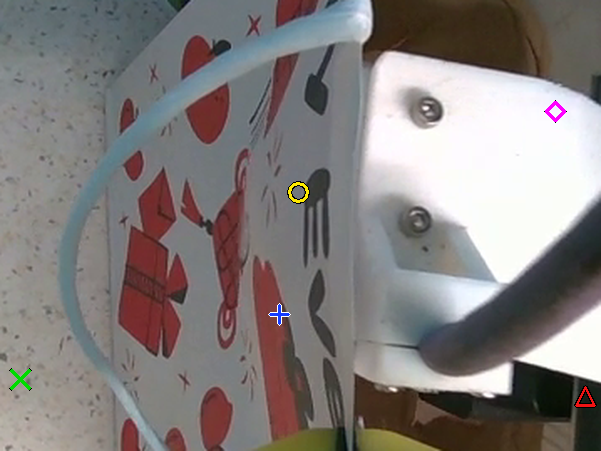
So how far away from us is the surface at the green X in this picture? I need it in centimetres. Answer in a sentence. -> It's 30.0cm away.
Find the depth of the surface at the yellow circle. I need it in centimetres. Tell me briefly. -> 10.5cm, roughly.
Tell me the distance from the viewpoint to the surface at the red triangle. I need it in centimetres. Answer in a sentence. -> I'd say 13.1cm.
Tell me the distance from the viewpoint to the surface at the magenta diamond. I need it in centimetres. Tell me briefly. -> Roughly 11.8cm.
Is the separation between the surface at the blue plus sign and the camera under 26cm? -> Yes
